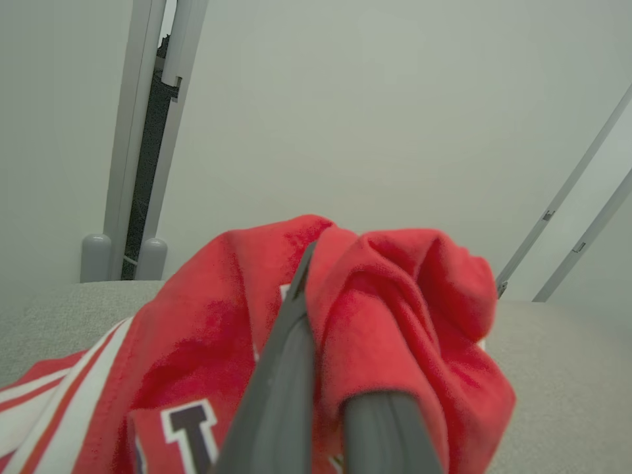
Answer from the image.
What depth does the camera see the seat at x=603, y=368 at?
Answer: 44 centimetres
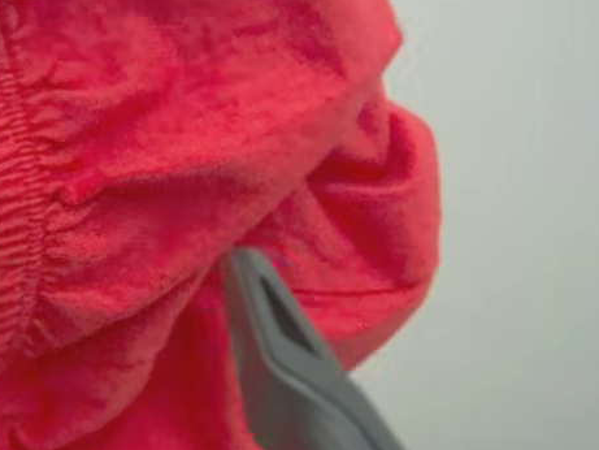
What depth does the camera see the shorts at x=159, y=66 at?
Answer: 11 centimetres
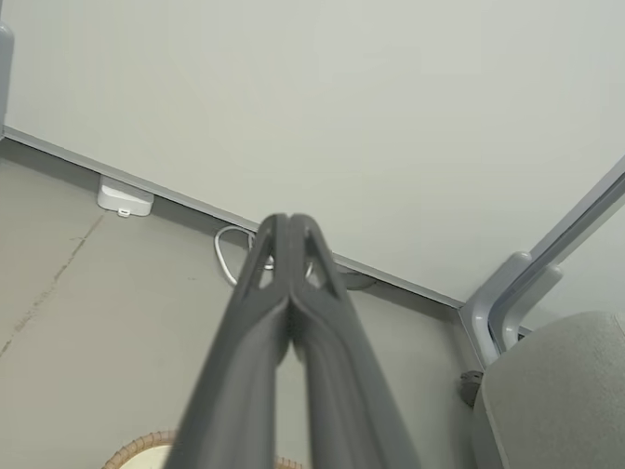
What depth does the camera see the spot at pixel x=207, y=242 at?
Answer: 86 centimetres
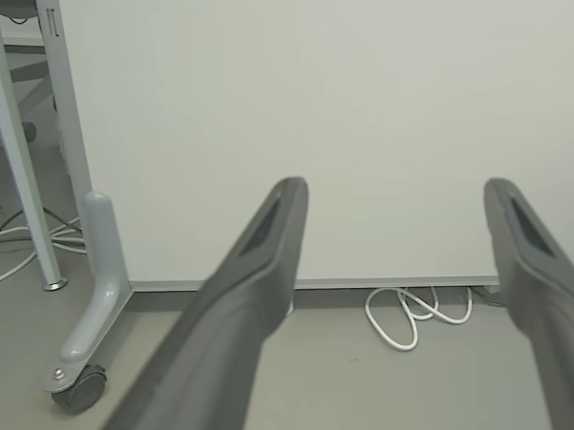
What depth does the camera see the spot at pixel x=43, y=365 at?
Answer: 85 centimetres
